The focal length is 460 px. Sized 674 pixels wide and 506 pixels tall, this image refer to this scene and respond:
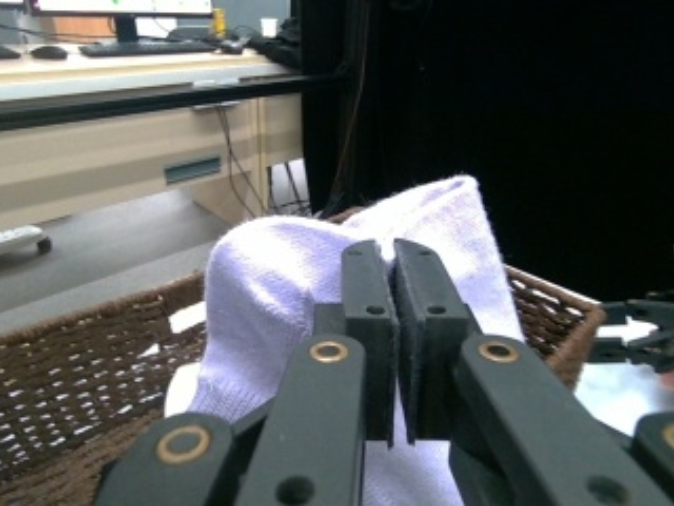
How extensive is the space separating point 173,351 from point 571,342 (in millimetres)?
312

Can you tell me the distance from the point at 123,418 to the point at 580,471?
406 millimetres

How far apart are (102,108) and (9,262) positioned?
1.073 metres

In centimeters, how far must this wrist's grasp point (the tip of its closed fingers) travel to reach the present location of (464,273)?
4.5

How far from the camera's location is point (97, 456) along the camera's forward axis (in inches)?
13.79

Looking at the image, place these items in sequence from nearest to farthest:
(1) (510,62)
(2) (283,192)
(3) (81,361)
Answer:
(3) (81,361) → (1) (510,62) → (2) (283,192)

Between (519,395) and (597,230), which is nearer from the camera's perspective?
(519,395)

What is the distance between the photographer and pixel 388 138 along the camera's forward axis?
66.54 inches

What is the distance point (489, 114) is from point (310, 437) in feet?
4.669

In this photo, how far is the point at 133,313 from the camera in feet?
1.176

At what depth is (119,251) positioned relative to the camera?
185.5 centimetres

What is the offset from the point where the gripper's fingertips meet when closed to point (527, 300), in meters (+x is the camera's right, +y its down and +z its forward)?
(0.152, 0.034, 0.275)

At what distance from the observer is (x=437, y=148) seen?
153.4 cm

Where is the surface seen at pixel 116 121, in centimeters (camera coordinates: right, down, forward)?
(-68.7, -41.1, 141.2)

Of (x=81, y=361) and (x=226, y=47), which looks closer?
(x=81, y=361)

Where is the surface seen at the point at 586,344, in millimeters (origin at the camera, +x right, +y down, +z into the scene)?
(185, 68, 338)

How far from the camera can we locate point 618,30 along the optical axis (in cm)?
100.7

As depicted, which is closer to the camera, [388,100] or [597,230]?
[597,230]

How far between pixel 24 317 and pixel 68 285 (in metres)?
0.188

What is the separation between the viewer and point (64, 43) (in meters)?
1.729

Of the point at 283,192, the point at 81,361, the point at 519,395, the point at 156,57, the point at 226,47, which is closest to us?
the point at 519,395

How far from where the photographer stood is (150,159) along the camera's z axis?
60.06 inches

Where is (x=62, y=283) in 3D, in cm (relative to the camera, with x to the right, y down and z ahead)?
(-99.9, 11.1, 164.4)

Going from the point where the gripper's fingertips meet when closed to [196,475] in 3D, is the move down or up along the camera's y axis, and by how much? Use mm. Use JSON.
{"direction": "down", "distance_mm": 18}

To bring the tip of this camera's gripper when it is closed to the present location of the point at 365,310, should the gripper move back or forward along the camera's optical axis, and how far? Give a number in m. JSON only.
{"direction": "back", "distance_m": 0.031}

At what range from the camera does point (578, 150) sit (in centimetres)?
116.2

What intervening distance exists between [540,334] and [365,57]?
52.01 inches
